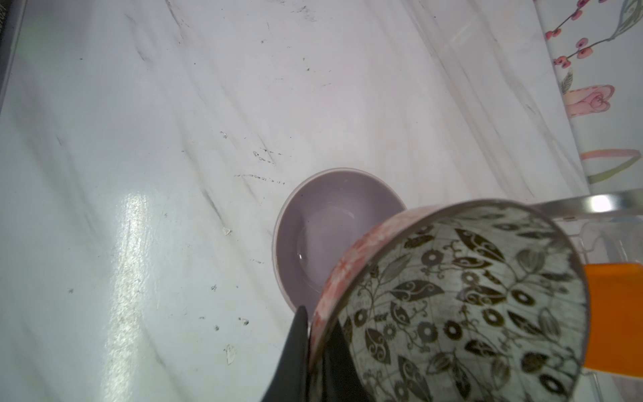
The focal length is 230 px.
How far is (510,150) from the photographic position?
0.32 m

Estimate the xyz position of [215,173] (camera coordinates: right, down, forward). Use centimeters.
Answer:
(-9.3, -1.5, 21.3)

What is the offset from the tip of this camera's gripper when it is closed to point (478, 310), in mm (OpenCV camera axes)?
(91, 11, 28)

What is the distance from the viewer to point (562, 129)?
1.189 feet

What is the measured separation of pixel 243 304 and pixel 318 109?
0.20 meters

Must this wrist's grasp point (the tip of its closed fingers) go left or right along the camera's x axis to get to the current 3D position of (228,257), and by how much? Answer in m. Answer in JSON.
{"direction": "left", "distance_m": 0.075}

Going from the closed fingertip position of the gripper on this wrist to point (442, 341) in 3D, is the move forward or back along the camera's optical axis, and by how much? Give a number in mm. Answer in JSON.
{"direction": "forward", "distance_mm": 33}

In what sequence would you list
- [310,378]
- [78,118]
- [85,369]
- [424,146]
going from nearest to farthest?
[310,378], [85,369], [78,118], [424,146]

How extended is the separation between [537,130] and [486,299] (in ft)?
1.21

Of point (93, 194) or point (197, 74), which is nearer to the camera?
point (93, 194)

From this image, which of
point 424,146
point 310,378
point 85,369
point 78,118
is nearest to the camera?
point 310,378

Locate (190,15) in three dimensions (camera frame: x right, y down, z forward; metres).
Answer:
(-0.130, -0.174, 0.240)

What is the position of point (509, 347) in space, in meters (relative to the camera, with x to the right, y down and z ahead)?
(0.101, 0.076, 0.115)

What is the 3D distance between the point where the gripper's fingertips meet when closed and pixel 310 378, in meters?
0.03

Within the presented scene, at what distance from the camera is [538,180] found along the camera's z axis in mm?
325

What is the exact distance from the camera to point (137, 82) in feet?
0.70

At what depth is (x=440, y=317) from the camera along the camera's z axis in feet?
0.42

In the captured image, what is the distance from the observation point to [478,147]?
1.010 ft

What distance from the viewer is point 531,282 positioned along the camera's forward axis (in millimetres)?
107

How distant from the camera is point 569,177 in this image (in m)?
0.34

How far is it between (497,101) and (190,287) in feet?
1.49

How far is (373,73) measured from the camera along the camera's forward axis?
28.7cm

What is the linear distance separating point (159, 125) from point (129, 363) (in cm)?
18.4

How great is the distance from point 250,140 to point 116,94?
124 millimetres

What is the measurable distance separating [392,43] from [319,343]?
1.140 feet

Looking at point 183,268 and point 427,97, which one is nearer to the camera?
point 183,268

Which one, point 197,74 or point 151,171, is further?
point 197,74
